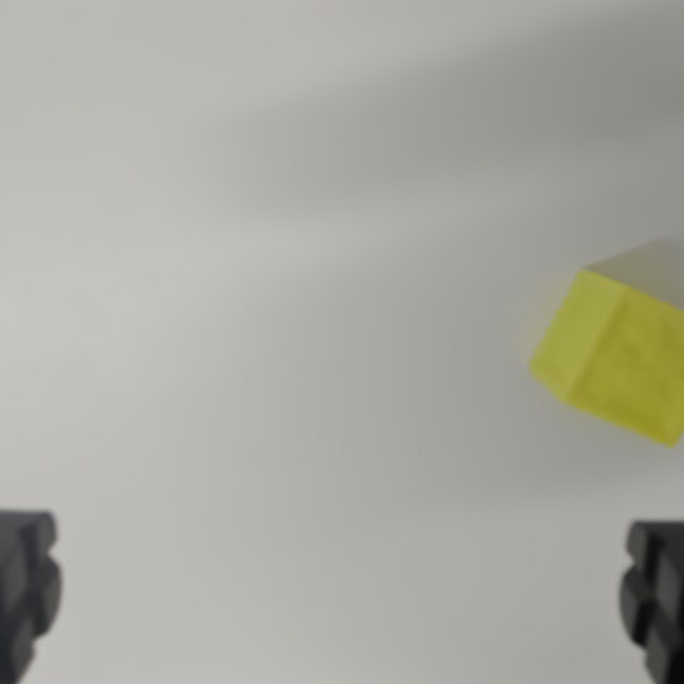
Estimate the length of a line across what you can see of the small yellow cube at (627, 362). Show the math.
Physical size ≈ 5.4 cm
Opposite edges: (601, 416), (659, 300)
Size in pixels = √((659 - 601)² + (416 - 300)²) = 130 px
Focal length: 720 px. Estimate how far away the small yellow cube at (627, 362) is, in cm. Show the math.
Distance from the camera = focal length · physical size / size in pixels = 720 · 5.4 / 130 = 29.9 cm
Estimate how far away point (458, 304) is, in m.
0.347
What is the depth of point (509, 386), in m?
0.358
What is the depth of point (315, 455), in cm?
36.5
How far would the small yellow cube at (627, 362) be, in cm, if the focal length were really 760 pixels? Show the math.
Distance from the camera = focal length · physical size / size in pixels = 760 · 5.4 / 130 = 31.6 cm
